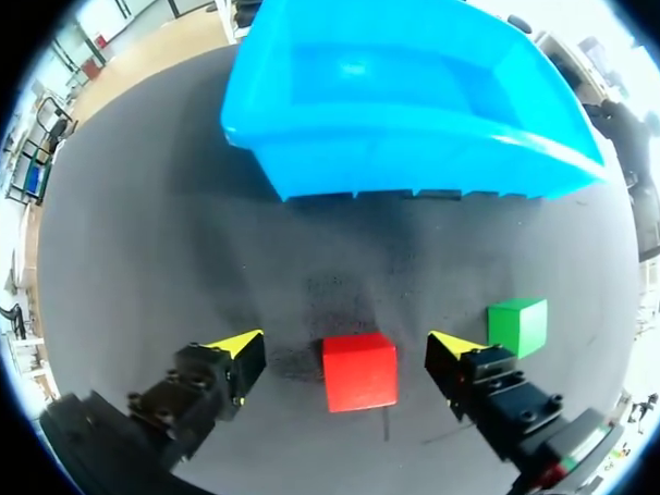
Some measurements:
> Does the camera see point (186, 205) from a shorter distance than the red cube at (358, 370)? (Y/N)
N
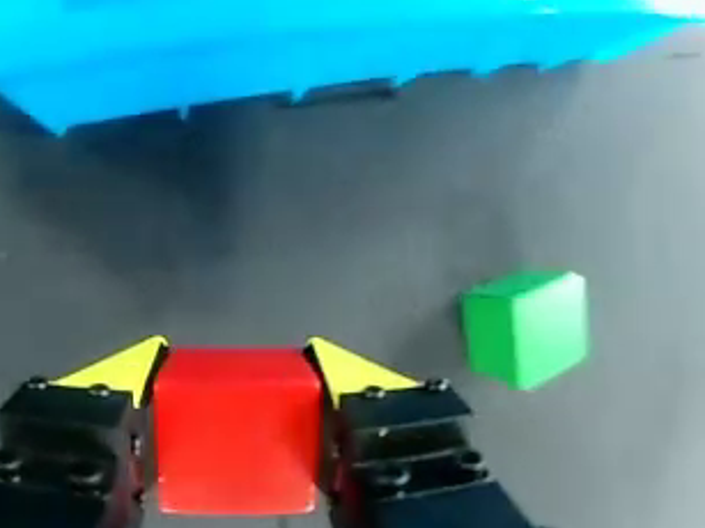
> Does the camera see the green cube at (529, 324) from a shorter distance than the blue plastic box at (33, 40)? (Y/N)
N
